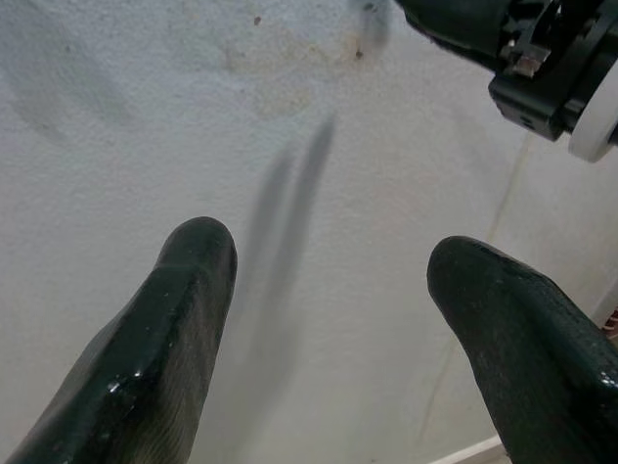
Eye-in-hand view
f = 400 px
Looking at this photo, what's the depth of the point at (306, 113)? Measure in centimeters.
Roughly 25.8 centimeters.
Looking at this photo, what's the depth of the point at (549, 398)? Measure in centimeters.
Roughly 6.1 centimeters.
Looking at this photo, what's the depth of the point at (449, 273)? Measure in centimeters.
Roughly 9.7 centimeters.
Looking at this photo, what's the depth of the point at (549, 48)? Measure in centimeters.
Roughly 13.9 centimeters.
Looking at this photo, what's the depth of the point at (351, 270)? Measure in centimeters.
Roughly 35.9 centimeters.
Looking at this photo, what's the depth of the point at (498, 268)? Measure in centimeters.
Roughly 8.0 centimeters.
